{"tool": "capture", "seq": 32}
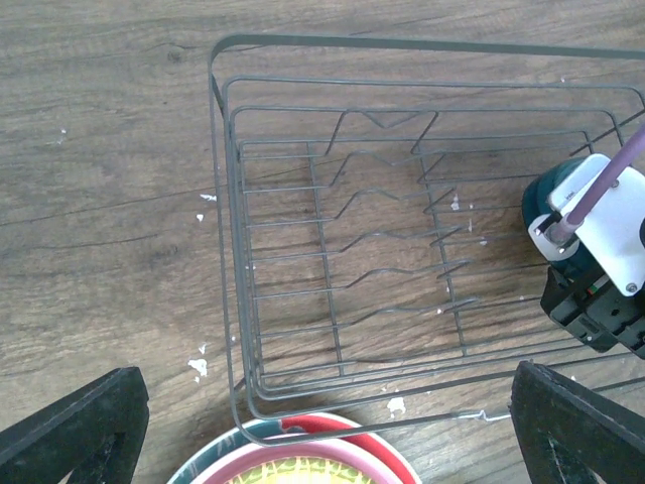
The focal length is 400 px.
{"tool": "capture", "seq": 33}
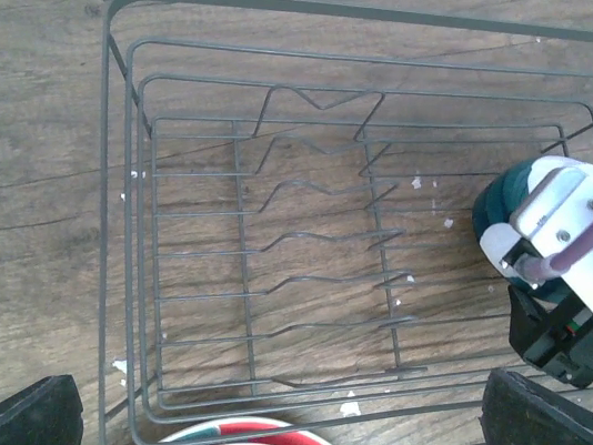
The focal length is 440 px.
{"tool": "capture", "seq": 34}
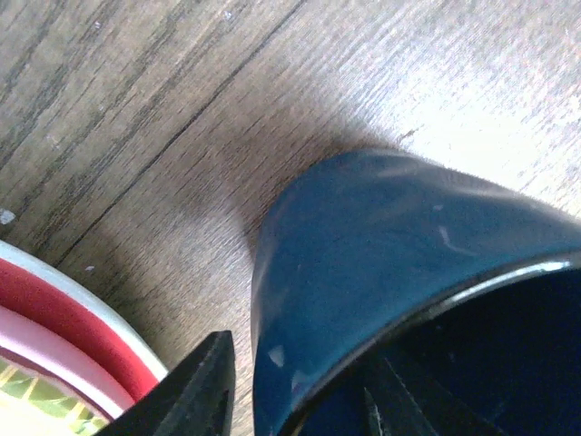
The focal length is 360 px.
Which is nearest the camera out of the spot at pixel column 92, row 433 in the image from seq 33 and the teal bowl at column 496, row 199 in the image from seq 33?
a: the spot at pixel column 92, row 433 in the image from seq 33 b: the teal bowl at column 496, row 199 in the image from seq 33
a
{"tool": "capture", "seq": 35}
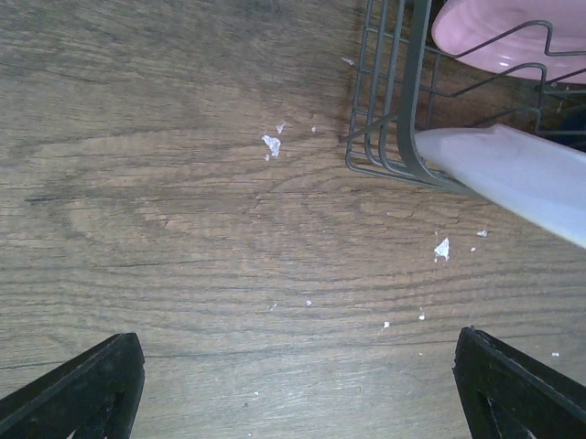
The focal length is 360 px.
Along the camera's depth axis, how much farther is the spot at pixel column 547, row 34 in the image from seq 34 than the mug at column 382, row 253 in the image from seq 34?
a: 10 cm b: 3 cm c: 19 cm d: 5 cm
d
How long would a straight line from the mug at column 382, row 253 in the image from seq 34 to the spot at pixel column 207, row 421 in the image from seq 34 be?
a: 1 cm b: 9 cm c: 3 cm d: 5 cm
d
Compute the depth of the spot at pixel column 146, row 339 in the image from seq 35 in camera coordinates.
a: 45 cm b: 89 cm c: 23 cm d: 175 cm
c
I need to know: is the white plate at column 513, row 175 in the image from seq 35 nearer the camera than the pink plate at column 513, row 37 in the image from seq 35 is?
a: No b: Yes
b
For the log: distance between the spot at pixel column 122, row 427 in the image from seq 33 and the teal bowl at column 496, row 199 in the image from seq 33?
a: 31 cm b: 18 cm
a
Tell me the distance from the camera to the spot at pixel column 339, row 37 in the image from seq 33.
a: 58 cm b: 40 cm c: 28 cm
b
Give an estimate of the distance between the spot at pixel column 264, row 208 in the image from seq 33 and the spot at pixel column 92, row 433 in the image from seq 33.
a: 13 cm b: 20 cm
b
